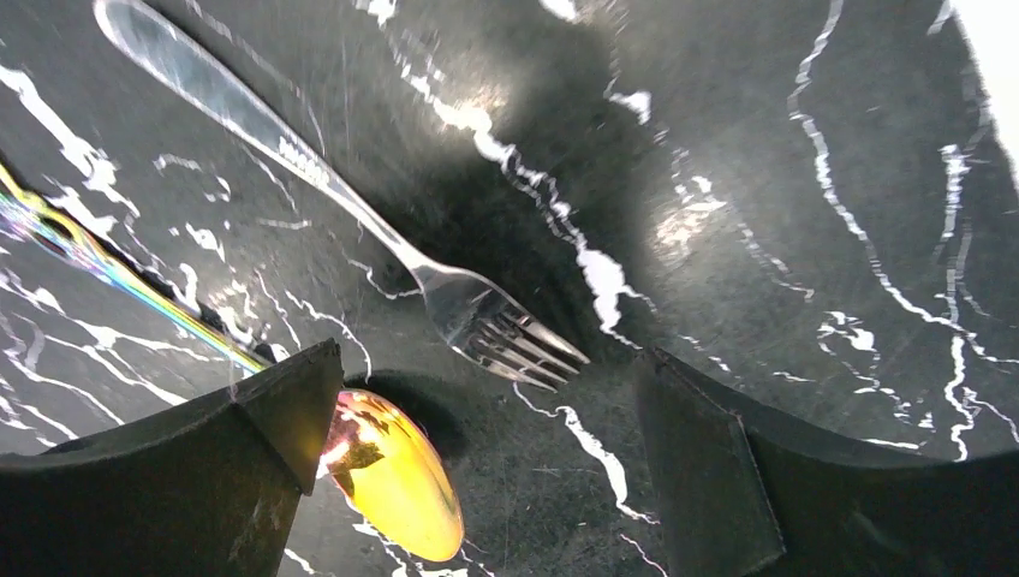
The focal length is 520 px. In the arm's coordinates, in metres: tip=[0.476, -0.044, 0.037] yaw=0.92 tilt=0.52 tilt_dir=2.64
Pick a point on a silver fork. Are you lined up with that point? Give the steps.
Silver fork: at (482, 321)
Spot straight below the gripper: (488, 332)
Offset right in the image ≈ -0.002 m
Offset up in the image ≈ 0.003 m
Image right, in the arm's axes = (cos(yaw), sin(yaw)) = (cos(0.92), sin(0.92)) = (0.606, 0.796)
Image up, in the arm's axes = (-sin(yaw), cos(yaw)) = (-0.796, 0.606)
Move = offset right · image right + offset up · image up = -0.002 · (0.606, 0.796) + 0.003 · (-0.796, 0.606) = (-0.004, 0.000) m
Goal = tip + move = (0.476, -0.044) + (-0.004, 0.000) = (0.472, -0.044) m
Length of the move = √((-0.004)² + 0.000²) = 0.004 m
Lined up (within 0.02 m)? 0.004 < 0.02, so yes
